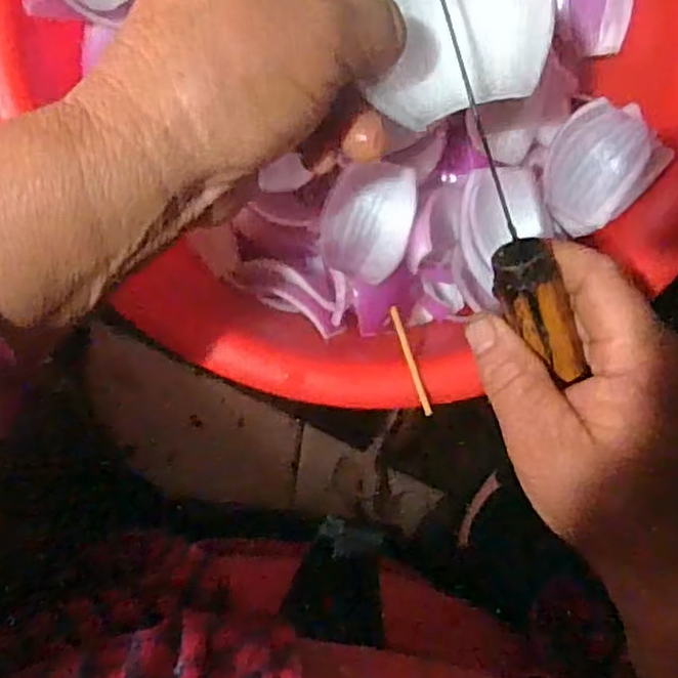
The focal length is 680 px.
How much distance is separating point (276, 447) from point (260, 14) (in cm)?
53.1

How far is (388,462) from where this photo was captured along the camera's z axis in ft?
2.244

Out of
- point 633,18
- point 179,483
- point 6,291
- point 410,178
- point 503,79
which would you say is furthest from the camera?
point 179,483

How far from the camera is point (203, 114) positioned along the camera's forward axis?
189 mm

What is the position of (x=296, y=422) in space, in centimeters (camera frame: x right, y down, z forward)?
(-4.2, 8.3, 68.0)

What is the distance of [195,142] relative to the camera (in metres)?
0.191

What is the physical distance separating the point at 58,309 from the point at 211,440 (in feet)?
1.569

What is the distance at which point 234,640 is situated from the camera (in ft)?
0.687

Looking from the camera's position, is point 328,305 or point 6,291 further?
point 328,305

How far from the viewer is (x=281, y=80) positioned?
0.190 metres

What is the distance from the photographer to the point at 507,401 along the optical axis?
0.859 feet

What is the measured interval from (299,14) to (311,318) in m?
0.180

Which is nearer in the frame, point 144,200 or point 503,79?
point 144,200

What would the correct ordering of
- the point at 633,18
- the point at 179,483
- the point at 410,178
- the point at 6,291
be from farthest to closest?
the point at 179,483 > the point at 633,18 > the point at 410,178 > the point at 6,291

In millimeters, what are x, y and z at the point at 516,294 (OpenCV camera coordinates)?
(68, -17, 260)

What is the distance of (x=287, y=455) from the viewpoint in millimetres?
680

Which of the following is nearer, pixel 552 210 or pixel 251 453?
pixel 552 210

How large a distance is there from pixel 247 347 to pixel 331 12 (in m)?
0.178

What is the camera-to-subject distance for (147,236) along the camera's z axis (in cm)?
20.4

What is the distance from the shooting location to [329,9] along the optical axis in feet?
0.627

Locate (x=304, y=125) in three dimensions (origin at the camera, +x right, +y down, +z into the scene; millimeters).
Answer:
(-10, -64, 203)

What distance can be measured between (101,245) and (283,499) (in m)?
0.517

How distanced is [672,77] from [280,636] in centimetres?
32.7
